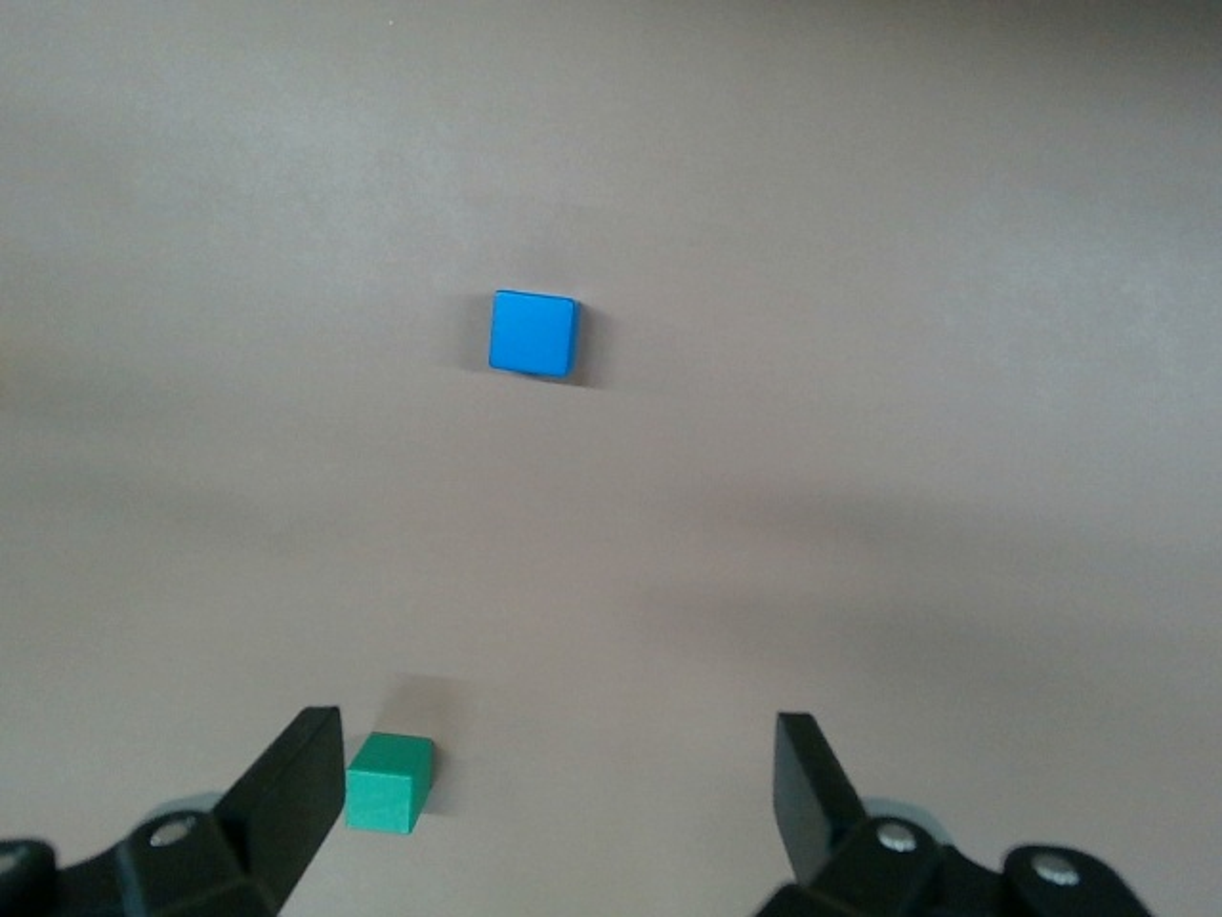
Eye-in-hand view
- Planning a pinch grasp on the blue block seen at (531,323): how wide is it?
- Something like 54 mm.
